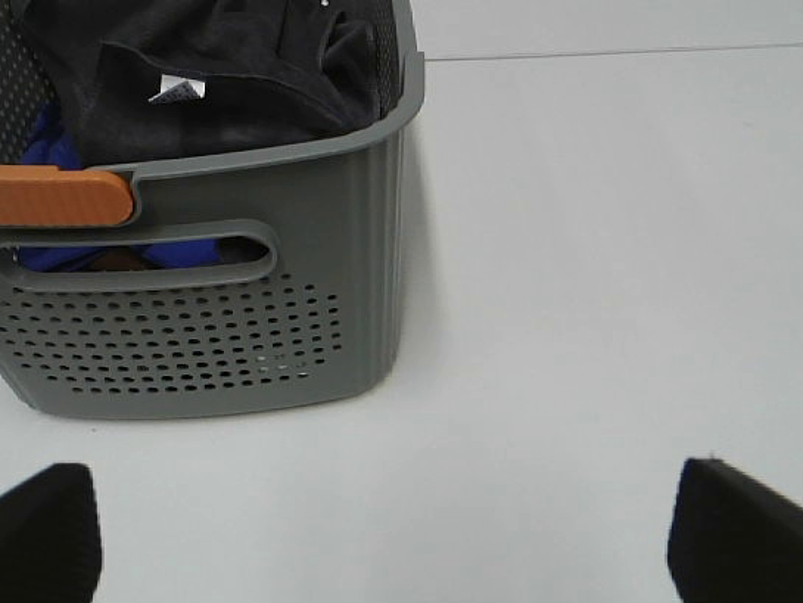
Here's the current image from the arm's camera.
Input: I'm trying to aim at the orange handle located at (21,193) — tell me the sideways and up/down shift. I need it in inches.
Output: left 5.3 inches; up 0.7 inches
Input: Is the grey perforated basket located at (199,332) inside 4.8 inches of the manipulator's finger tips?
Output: no
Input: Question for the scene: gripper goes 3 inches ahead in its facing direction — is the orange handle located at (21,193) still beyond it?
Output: yes
